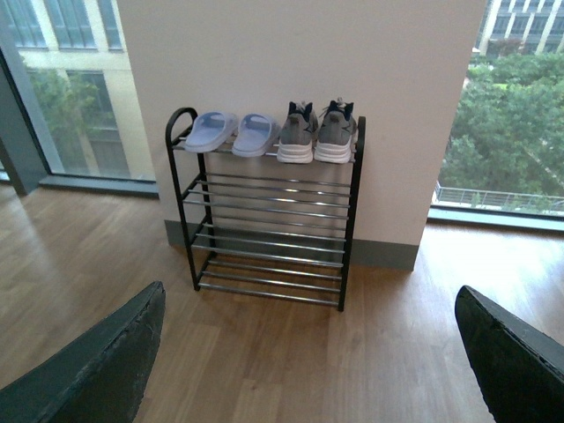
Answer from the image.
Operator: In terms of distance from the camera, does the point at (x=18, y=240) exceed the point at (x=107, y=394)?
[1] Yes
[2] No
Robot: 1
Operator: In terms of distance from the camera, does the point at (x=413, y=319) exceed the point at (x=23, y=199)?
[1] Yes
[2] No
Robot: 2
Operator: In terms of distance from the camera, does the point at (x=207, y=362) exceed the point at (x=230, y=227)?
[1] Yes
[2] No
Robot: 2
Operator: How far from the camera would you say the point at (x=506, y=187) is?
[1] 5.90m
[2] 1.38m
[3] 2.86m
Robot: 2
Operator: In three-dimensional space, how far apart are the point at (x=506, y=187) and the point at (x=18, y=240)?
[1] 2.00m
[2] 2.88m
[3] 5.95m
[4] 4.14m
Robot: 1
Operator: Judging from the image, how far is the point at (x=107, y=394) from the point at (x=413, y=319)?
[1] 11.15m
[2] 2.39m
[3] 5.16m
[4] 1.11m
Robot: 4
